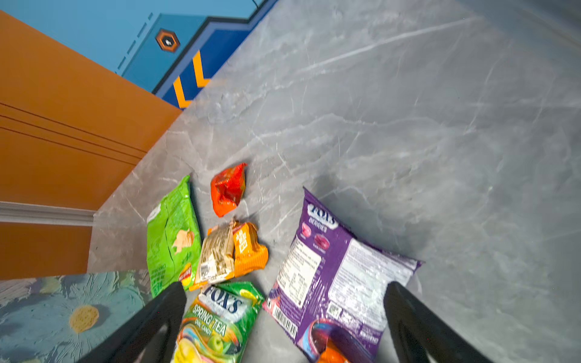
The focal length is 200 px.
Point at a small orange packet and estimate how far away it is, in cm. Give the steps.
Position in the image: (228, 183)
Edge pixels: (226, 213), (229, 168)
Size in the image = sqrt((229 - 226)^2 + (213 - 168)^2) = 45 px
Physical size ≈ 7.4 cm
Depth = focal length * physical size / size in the image = 200 * 7.4 / 45 = 32.9 cm
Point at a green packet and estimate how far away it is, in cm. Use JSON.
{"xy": [174, 242], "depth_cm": 40.6}
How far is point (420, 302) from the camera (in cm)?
7.6
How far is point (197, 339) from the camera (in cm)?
27.0
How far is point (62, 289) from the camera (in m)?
0.33
